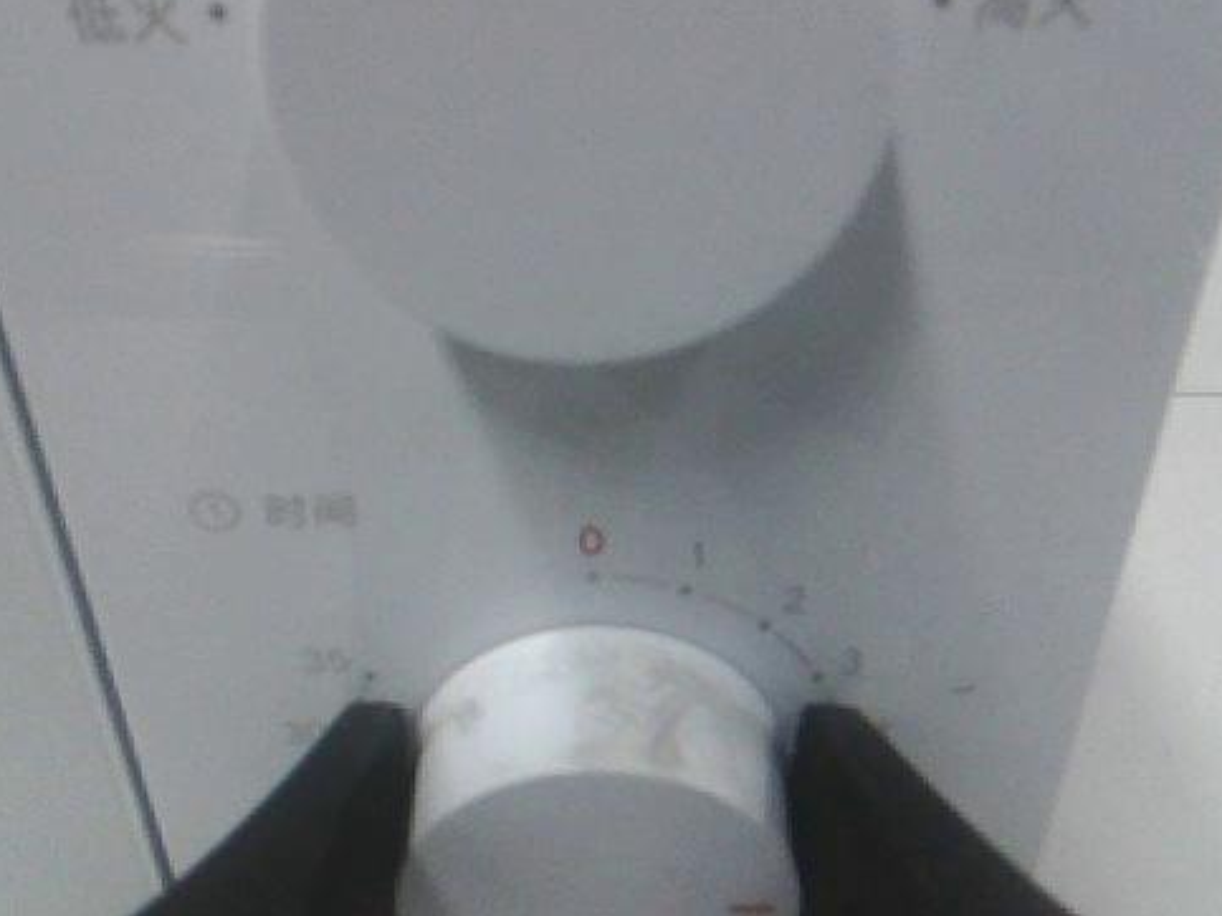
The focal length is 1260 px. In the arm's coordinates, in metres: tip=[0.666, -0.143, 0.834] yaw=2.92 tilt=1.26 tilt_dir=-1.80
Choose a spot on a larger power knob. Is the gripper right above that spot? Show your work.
Larger power knob: pixel (578, 110)
Going straight down, the gripper lands at: (597, 797)
Gap right in the picture ≈ -0.002 m
Gap up in the picture ≈ -0.008 m (measured parallel to the ground, though from here the point appears above the landing spot)
Picture right, in the arm's axes = (cos(yaw), sin(yaw)) = (cos(2.92), sin(2.92)) = (-0.976, 0.220)
Picture up, in the arm's axes = (-sin(yaw), cos(yaw)) = (-0.220, -0.976)
Move = gap right * picture right + gap up * picture up = -0.002 * (-0.976, 0.220) + (-0.008) * (-0.220, -0.976) = (0.004, 0.007) m
Target = tip + move = (0.666, -0.143) + (0.004, 0.007) = (0.670, -0.136) m
Length of the move = sqrt(0.004^2 + 0.007^2) = 0.008 m
Lined up (within 0.02 m)? 0.008 < 0.02, so yes
